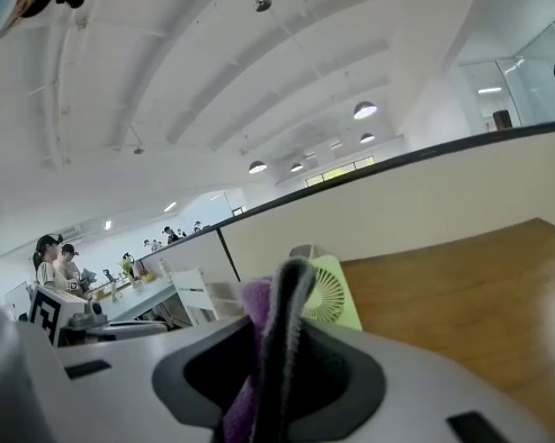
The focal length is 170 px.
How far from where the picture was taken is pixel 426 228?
0.414 m

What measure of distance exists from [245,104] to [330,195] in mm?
4237

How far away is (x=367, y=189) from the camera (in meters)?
0.478

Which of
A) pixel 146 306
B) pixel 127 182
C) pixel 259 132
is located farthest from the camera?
pixel 259 132

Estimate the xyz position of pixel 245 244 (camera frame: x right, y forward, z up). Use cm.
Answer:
(-14.6, 77.3, -10.7)

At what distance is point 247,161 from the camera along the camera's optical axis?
5.885 metres

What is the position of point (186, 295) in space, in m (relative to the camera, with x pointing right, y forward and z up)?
(-0.546, 0.885, -0.437)

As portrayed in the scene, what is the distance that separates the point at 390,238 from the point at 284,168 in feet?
21.418

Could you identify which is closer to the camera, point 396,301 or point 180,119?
point 396,301

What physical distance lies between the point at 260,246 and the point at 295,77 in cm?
419.0

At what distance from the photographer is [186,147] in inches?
165.63

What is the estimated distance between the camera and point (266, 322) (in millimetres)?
82

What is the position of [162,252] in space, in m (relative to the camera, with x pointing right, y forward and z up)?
(-1.020, 1.317, -0.267)

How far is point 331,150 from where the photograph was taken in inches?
231.30

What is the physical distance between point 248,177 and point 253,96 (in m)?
2.777

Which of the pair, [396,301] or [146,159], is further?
[146,159]

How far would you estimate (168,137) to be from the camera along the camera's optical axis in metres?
3.495

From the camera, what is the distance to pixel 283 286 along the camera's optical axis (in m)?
0.089

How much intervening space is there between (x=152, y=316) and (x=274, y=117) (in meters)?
5.313

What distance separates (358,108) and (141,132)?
4.677 meters

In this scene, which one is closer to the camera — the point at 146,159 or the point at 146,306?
the point at 146,306

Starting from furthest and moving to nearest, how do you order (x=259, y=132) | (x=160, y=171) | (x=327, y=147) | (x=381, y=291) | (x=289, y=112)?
(x=327, y=147) > (x=259, y=132) > (x=289, y=112) > (x=160, y=171) > (x=381, y=291)

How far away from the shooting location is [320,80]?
3300 millimetres
